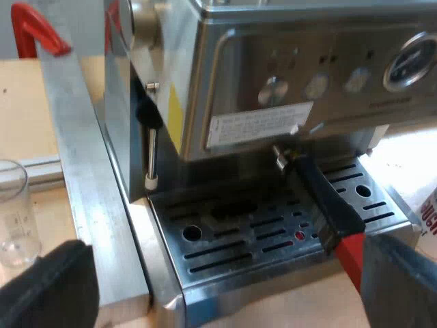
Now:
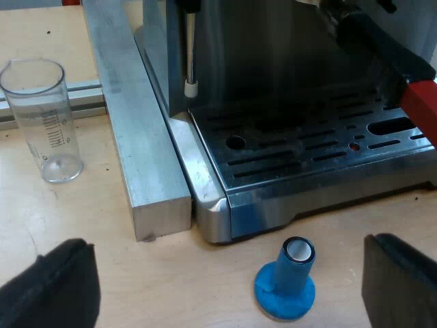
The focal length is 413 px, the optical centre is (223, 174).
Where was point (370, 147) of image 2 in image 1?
[313, 235]
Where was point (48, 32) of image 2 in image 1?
[4, 91]
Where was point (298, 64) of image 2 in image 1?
[251, 154]
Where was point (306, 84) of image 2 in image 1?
[258, 168]
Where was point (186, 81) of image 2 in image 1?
[147, 176]
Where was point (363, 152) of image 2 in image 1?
[307, 241]
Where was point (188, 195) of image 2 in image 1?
[145, 291]
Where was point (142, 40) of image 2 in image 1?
[103, 114]
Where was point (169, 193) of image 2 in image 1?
[128, 290]
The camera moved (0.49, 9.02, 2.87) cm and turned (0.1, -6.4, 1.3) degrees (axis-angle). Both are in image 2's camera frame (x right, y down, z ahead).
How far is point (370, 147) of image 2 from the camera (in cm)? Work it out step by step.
Match in image 1: (313, 235)
Lens distortion: small
Corrected for the turn = (313, 235) rotated by (-0.1, 6.4, -1.3) degrees = (364, 235)
Disparity in y = 235 - 147 = 88 px
Pixels from centre = 235 - 174 = 61 px
Depth = (focal length * move down - pixels from centre * move ahead) / disparity = (413 * 9.02 - 61 * 2.87) / 88 = (3725.26 - 175.07) / 88 = 3550.19 / 88 = 40.3 cm
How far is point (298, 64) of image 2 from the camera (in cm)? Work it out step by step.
Match in image 1: (251, 154)
Lens distortion: small
Corrected for the turn = (251, 154) rotated by (-0.1, 6.4, -1.3) degrees = (297, 153)
Disparity in y = 153 - 64 = 89 px
Pixels from centre = 153 - 174 = -21 px
Depth = (focal length * move down - pixels from centre * move ahead) / disparity = (413 * 9.02 - (-21) * 2.87) / 89 = (3725.26 - (-60.27)) / 89 = 3785.53 / 89 = 42.5 cm
